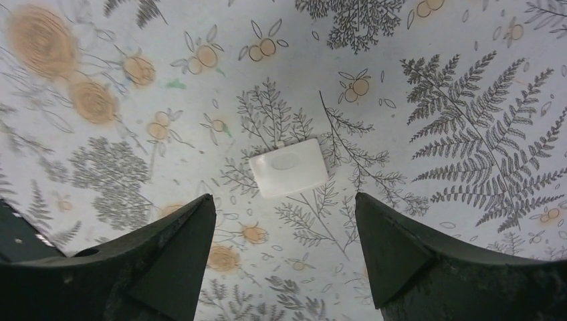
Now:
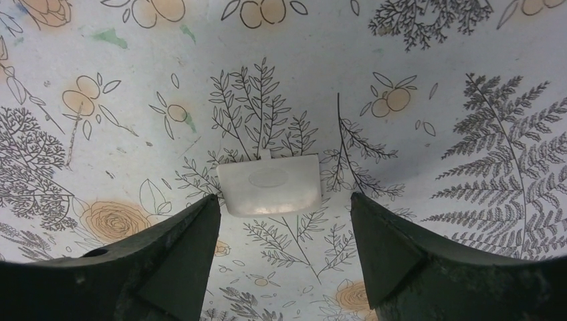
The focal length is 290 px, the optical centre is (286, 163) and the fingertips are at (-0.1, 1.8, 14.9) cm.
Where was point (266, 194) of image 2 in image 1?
[285, 176]
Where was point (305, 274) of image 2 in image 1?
[333, 251]
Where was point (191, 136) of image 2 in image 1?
[229, 141]
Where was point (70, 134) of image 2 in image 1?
[151, 154]
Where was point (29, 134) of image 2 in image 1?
[126, 160]
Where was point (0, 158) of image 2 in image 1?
[107, 181]
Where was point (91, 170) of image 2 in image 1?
[164, 180]
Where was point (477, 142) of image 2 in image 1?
[428, 106]
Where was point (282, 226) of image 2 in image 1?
[304, 205]
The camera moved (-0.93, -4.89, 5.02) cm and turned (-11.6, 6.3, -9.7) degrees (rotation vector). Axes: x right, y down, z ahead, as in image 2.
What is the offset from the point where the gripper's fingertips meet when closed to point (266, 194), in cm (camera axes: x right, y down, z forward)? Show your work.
Match in image 1: (285, 176)
Lens distortion: small
Without the rotation = (285, 176) rotated by (11.6, -6.3, 9.7) degrees = (256, 114)
Shift in y = 114 - 194 = -80 px
Pixels from centre = 114 - 163 = -49 px
Depth = (focal length * move down - pixels from centre * move ahead) / shift = (290 * (-4.89) - (-49) * 5.02) / (-80) = (-1418.1 - (-245.98)) / (-80) = -1172.12 / (-80) = 14.7 cm
Right of the camera = (x - centre x) * depth / focal length = (266 - 286) * 14.7 / 290 = -1.0 cm
Down from the camera = (y - centre y) * depth / focal length = (194 - 163) * 14.7 / 290 = 1.6 cm
From the fingertips = (right, down, depth) - fingertips = (-1.0, 1.6, 14.7) - (-0.1, 1.8, 14.9) = (-0.9, -0.2, -0.2) cm
Would the fingertips close on that exact spot? yes
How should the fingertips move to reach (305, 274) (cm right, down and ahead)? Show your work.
Match in image 1: (333, 251)
Lens distortion: small
Without the rotation = (333, 251) rotated by (11.6, -6.3, 9.7) degrees = (290, 193)
Shift in y = 193 - 274 = -81 px
Pixels from centre = 193 - 163 = 30 px
Depth = (focal length * move down - pixels from centre * move ahead) / shift = (290 * (-4.89) - 30 * 5.02) / (-81) = (-1418.1 - 150.6) / (-81) = -1568.7 / (-81) = 19.4 cm
Right of the camera = (x - centre x) * depth / focal length = (305 - 286) * 19.4 / 290 = 1.3 cm
Down from the camera = (y - centre y) * depth / focal length = (274 - 163) * 19.4 / 290 = 7.4 cm
From the fingertips = (right, down, depth) - fingertips = (1.3, 7.4, 19.4) - (-0.1, 1.8, 14.9) = (1.4, 5.6, 4.5) cm
Would the fingertips close on that exact spot? no
